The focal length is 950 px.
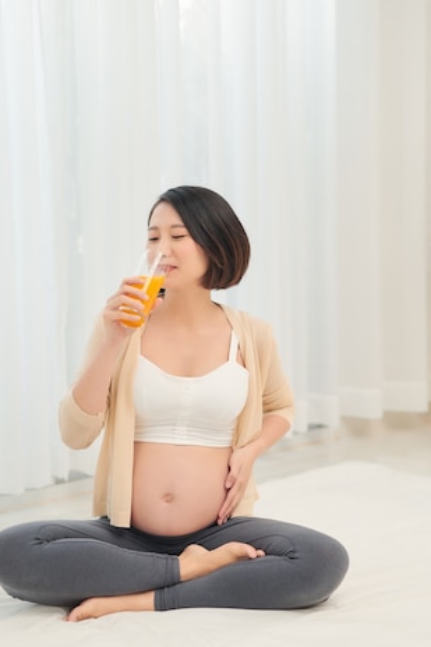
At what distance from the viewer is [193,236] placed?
5.39ft

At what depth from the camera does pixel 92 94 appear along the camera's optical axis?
8.68ft

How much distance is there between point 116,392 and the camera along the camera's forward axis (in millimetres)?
1649

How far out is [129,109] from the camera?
2.72 metres

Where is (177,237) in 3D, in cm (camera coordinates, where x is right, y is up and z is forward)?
(-6, 15, 165)

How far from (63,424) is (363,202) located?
2.15m

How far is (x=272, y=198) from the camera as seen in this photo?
10.5 ft

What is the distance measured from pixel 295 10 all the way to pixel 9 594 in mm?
2326

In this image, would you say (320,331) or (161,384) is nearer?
(161,384)

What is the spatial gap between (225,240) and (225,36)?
165 centimetres

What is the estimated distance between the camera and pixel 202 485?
1.69 metres

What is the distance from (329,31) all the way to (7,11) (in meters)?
1.33

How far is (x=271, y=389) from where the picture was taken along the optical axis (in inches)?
72.6

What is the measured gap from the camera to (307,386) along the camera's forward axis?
342cm

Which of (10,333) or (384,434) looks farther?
(384,434)

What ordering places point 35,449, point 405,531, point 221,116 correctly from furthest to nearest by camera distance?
point 221,116, point 35,449, point 405,531

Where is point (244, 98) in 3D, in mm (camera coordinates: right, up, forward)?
(95, 729, 3100)

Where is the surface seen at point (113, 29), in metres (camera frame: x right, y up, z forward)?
(-0.28, 0.81, 2.66)

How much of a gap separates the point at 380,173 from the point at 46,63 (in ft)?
5.07

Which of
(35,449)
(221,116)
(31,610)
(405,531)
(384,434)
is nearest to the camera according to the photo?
(31,610)

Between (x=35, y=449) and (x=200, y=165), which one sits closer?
(x=35, y=449)

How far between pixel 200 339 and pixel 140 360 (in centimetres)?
13

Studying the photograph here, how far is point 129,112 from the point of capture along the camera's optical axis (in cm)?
272
